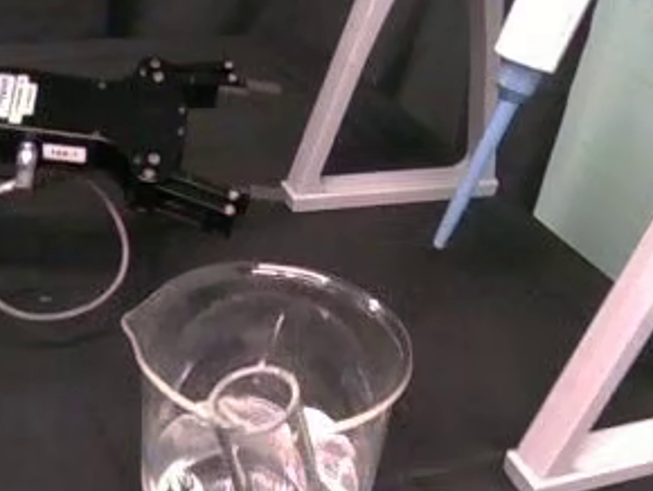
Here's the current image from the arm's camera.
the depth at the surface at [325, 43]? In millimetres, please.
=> ~942 mm
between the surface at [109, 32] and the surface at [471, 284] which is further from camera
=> the surface at [109, 32]
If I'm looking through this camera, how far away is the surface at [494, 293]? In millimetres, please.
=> ~584 mm
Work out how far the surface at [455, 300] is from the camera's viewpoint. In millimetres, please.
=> ~571 mm
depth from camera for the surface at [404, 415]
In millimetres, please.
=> ~472 mm
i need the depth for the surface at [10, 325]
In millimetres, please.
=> ~472 mm
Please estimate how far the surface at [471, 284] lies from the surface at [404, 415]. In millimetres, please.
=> ~142 mm
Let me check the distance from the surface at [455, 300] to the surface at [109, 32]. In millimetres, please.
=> ~489 mm
